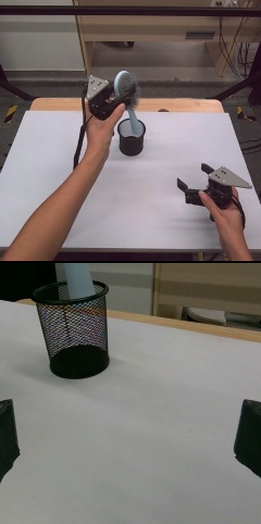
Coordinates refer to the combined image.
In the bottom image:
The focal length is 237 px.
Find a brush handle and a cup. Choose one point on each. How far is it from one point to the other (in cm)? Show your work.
Brush handle: at (75, 276), depth: about 27.6 cm
Cup: at (77, 333), depth: about 26.6 cm
Gap across the image: about 6.9 cm
Depth gap = 27.6 - 26.6 = 1.0 cm
Total distance = sqrt(gap across the image^2 + depth gap^2) = sqrt(6.9^2 + 1.0^2) = 7.0 cm
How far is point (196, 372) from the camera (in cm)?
29.5
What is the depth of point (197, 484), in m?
0.175
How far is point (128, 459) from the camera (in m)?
0.196
